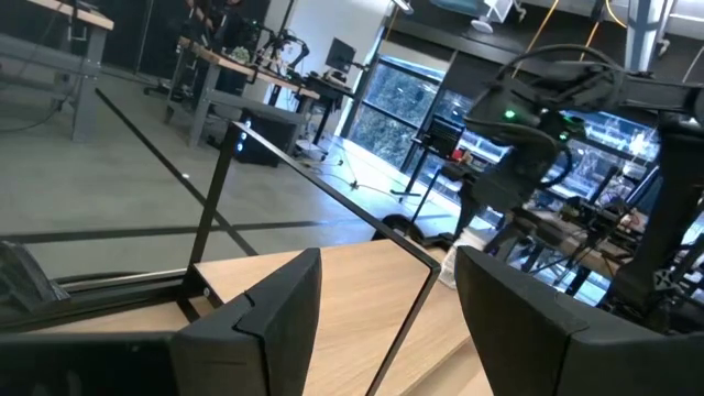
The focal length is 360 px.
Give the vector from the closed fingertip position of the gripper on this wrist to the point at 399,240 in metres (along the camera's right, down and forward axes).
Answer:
(0.014, 0.002, 0.088)

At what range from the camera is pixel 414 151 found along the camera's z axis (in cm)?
440.5

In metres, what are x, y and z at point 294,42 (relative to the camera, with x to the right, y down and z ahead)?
(-0.614, -1.591, 3.546)

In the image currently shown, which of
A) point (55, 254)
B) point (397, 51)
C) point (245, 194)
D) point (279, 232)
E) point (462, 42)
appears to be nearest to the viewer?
point (55, 254)

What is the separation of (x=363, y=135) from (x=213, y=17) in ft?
7.367

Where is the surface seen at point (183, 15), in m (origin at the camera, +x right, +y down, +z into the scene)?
(-1.673, -1.801, 3.422)

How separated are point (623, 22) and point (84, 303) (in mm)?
4638

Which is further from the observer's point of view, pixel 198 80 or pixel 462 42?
pixel 462 42

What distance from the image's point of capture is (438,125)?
12.169ft

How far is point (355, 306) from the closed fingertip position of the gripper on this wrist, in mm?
271

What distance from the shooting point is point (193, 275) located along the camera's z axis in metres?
0.331

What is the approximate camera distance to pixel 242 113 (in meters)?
3.198

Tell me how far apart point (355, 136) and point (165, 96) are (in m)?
2.290

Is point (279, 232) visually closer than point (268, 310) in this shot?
No

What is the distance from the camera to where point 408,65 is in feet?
14.658

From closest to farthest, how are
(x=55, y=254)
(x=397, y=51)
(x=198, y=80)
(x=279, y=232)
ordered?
(x=55, y=254) < (x=279, y=232) < (x=198, y=80) < (x=397, y=51)

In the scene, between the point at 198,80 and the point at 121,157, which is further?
the point at 198,80

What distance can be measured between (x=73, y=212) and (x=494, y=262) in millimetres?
2144

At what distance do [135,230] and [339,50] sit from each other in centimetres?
286.2

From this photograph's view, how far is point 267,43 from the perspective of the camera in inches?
129.08

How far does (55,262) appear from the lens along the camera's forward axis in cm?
139.1

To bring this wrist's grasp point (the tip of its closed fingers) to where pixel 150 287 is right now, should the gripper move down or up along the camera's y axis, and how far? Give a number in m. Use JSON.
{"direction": "down", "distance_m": 0.060}

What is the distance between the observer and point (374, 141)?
4.681 metres

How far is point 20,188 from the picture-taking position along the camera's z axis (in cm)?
171.3

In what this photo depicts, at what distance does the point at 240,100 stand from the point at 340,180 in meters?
1.201

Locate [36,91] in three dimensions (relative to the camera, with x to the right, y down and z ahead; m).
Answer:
(-2.317, -0.798, 2.562)

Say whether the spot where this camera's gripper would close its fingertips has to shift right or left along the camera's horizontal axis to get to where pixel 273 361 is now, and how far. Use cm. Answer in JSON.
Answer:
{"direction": "left", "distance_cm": 2.5}
